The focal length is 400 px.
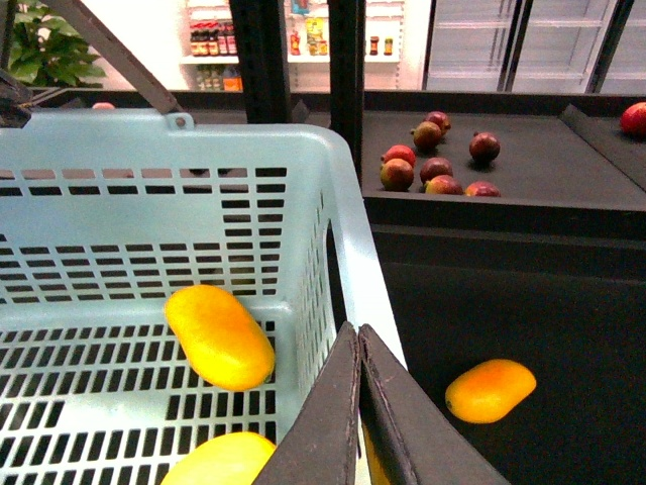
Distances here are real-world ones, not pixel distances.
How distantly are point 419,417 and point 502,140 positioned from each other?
1.220 m

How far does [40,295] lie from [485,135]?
987 millimetres

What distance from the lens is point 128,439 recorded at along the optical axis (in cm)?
32.4

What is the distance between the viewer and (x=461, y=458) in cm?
6.0

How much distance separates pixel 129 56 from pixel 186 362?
0.844 feet

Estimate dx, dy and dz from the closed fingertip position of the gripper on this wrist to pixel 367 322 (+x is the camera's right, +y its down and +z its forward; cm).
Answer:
(1.2, 1.2, 8.3)

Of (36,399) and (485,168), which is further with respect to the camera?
(485,168)

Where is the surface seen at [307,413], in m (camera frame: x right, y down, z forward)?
(-0.003, 0.029, 0.069)

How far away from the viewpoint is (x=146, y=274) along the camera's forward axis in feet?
1.255

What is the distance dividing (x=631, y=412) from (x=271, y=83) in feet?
2.309

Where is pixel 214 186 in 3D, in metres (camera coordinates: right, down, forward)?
(-0.089, -0.049, 0.327)

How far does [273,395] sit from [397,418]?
310 millimetres

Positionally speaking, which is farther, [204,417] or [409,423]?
[204,417]

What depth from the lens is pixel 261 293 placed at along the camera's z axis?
1.332ft

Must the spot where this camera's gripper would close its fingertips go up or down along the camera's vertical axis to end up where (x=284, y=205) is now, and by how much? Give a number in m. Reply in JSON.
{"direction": "up", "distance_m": 0.058}

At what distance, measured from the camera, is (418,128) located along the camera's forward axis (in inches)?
43.39

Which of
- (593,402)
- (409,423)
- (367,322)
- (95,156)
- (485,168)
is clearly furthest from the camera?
(485,168)

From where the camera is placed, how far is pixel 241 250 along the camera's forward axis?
0.370m

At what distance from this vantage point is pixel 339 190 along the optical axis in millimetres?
260

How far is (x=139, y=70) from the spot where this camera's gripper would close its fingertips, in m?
0.256

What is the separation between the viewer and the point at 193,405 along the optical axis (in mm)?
345

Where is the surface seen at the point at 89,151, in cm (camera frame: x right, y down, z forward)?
(-17.5, -7.2, 29.8)

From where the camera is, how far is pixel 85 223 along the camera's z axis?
1.100 ft

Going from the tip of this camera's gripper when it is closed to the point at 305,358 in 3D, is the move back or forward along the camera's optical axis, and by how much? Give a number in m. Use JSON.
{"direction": "forward", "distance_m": 0.228}

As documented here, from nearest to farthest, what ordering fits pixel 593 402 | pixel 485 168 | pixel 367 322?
pixel 367 322 → pixel 593 402 → pixel 485 168

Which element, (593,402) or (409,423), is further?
(593,402)

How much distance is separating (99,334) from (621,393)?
0.630 meters
